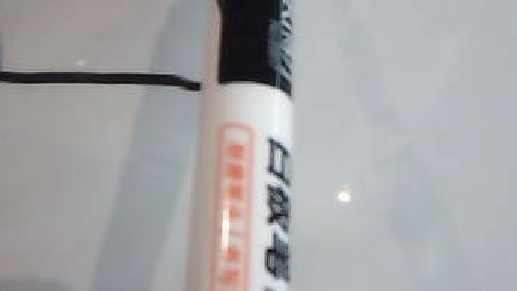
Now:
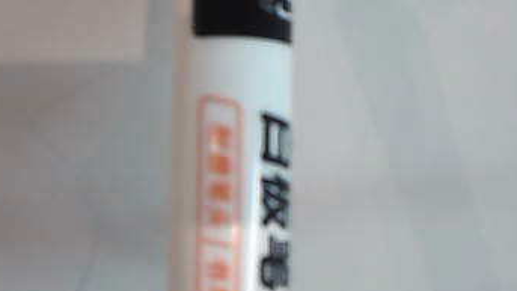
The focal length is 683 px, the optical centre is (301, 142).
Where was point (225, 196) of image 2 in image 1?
moved
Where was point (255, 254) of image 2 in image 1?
moved
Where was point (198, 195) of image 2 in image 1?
moved
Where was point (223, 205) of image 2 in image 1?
moved
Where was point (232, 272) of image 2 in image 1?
moved
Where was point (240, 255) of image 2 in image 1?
moved
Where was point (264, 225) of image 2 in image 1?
moved
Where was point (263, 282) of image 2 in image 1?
moved
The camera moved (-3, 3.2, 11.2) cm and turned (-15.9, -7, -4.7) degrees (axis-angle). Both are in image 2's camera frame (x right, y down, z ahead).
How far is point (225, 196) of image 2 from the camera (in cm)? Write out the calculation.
Same point in image 1: it moved, so can't triangulate
Depth ≈ 8.9 cm
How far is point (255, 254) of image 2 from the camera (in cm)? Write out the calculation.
Same point in image 1: it moved, so can't triangulate
Depth ≈ 9.0 cm
